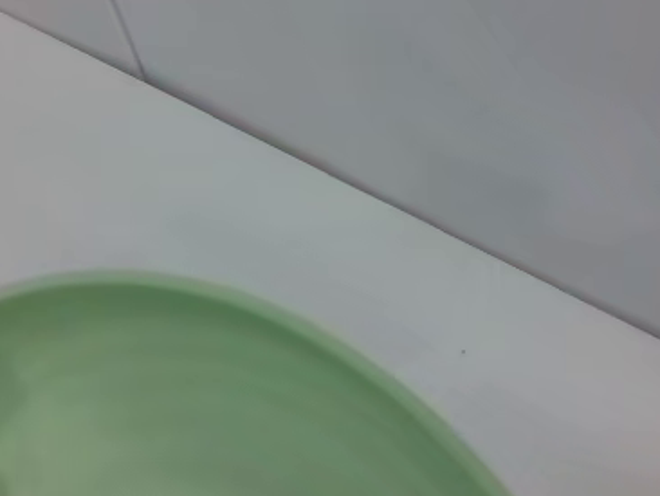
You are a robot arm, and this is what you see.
- At what distance from the camera does point <523, 383> appear? Roughly is fine.
- The camera is 46 cm from point <523, 383>.
- Checking: how far is point <388, 249> from point <646, 195>? Roughly is fine.
- About 15 cm, straight-line.
- Could you tell me how far apart point <513, 330> and point <300, 0> really are? Roughly is fine.
- 18 cm
- Distance from point <457, 210> to point <498, 150>? Roughly is fine.
- Best guess: 6 cm.
- From the camera's point of view, is point <457, 210> more than 30 cm away? True or false?
- true
- Is point <300, 0> more than 80 cm from where the picture was taken? True or false?
- false
- How far back from the lens is point <513, 330>? Roughly is fine.
- 48 cm.
